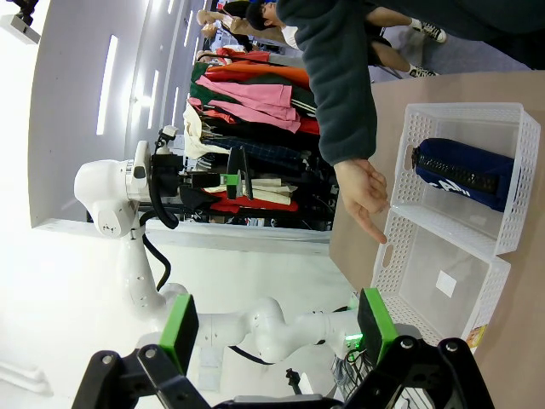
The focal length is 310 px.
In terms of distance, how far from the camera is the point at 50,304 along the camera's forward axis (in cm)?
181.3

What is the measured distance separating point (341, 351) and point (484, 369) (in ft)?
2.194

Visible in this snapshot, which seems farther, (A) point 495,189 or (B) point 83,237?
(B) point 83,237

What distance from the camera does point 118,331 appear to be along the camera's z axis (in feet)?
6.292

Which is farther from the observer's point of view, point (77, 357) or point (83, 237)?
point (77, 357)

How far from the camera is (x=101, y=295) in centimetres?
185.0

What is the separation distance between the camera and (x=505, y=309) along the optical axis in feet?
1.178

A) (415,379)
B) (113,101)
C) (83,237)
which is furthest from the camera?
(113,101)

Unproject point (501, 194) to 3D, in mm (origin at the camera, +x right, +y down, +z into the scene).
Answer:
(307, -21, 336)

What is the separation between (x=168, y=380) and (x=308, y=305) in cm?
223.7

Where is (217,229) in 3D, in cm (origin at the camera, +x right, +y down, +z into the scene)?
(-40.6, 14.1, 221.1)

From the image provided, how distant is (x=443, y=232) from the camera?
443mm

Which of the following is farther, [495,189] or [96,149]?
[96,149]

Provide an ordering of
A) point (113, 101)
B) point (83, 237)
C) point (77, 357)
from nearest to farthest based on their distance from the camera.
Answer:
point (83, 237) → point (77, 357) → point (113, 101)

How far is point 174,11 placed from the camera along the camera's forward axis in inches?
191.87

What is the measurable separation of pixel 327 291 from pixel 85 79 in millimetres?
2896

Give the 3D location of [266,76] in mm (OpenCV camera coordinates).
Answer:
(-47, -833, 1799)

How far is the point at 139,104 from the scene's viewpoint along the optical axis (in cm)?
410.6

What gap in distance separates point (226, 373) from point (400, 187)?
2332 mm

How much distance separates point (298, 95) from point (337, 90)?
57.55 inches

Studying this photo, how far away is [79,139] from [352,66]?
291.7cm

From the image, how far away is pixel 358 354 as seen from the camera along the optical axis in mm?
931

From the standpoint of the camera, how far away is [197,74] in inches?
75.75
